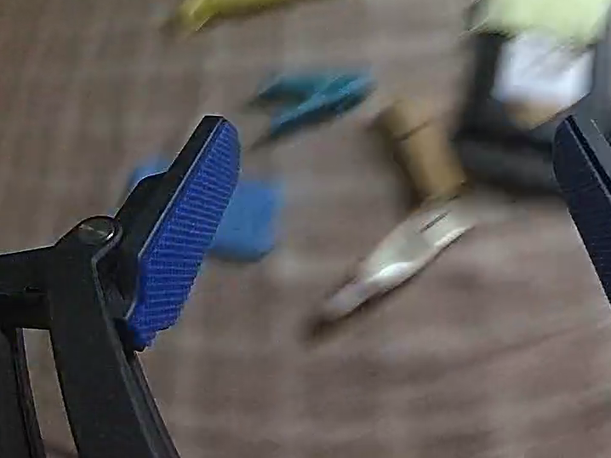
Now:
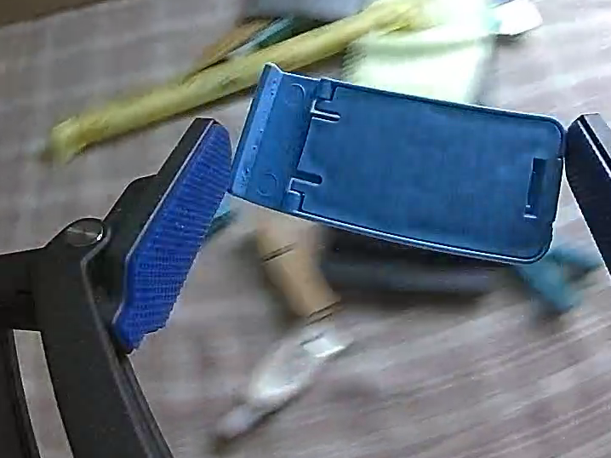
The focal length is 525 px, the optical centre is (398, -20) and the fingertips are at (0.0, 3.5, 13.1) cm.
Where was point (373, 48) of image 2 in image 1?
out of view
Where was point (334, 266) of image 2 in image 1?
[466, 148]
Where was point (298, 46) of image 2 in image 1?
out of view
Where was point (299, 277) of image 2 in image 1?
[429, 157]
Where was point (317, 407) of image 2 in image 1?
[428, 293]
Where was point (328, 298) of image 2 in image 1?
[456, 178]
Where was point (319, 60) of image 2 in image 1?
out of view
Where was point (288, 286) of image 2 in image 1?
[417, 165]
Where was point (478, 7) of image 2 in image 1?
out of view
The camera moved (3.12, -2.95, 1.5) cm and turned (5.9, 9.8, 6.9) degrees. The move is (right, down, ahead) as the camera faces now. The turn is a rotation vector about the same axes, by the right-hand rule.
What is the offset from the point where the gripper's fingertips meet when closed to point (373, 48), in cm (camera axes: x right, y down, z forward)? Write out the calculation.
In image 1: out of view, so can't triangulate
Estimated depth ~ 30.0 cm
Right of the camera = (x - centre x) * depth / focal length = (373 - 398) * 30.0 / 525 = -1.4 cm
Down from the camera = (y - centre y) * depth / focal length = (48 - (-20)) * 30.0 / 525 = 3.9 cm
Offset = (right, down, depth) - fingertips = (-1.4, 3.9, 30.0) - (0.0, 3.5, 13.1) = (-1.4, 0.4, 16.9) cm
Between the fingers? no
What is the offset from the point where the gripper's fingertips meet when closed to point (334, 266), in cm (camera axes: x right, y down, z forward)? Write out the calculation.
In image 1: (466, 148)
Lens distortion: too large to triangulate
Estimated depth ~ 21.0 cm
Right of the camera ~ -2.8 cm
Down from the camera ~ 12.9 cm
Offset = (right, down, depth) - fingertips = (-2.8, 12.9, 21.0) - (0.0, 3.5, 13.1) = (-2.8, 9.4, 7.9) cm
Between the fingers? no
